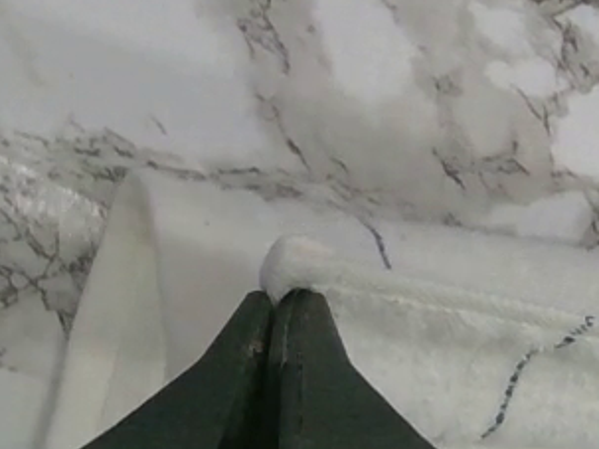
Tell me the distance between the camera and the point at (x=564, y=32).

30.1 centimeters or so.

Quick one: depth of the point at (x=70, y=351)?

Roughly 25.4 centimeters from the viewpoint.

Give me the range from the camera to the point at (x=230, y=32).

27.1 centimeters, roughly.

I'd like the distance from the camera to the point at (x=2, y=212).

About 25.1 centimeters from the camera.

